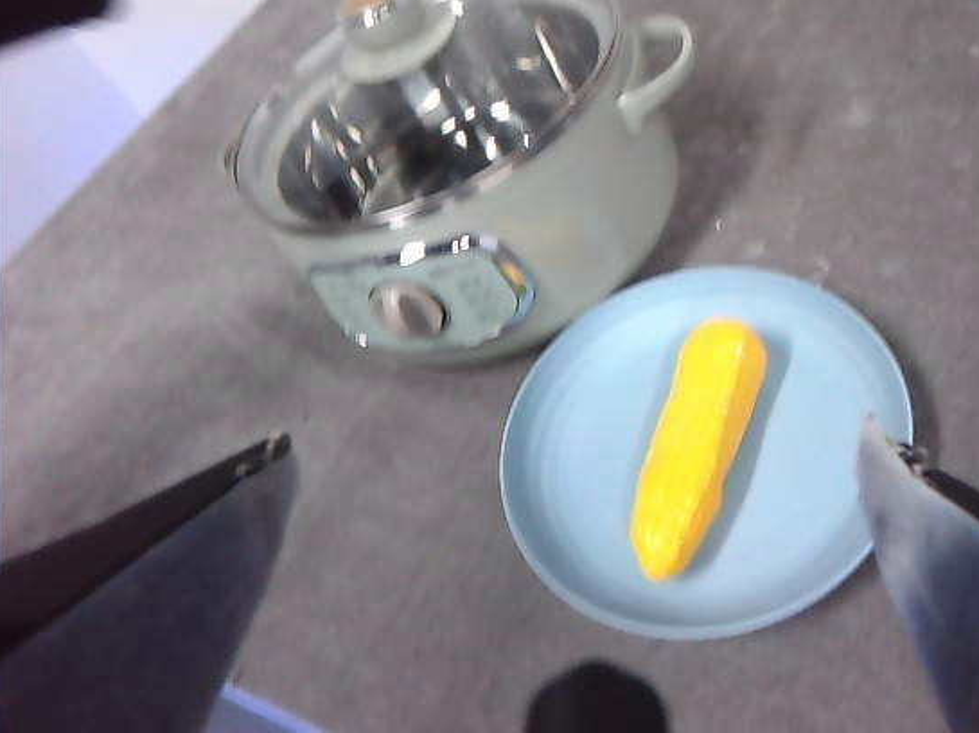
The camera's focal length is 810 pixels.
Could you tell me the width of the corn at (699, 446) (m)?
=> approx. 0.039 meters
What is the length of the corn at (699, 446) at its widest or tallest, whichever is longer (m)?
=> approx. 0.131 meters
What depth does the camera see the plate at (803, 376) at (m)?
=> approx. 0.414 meters
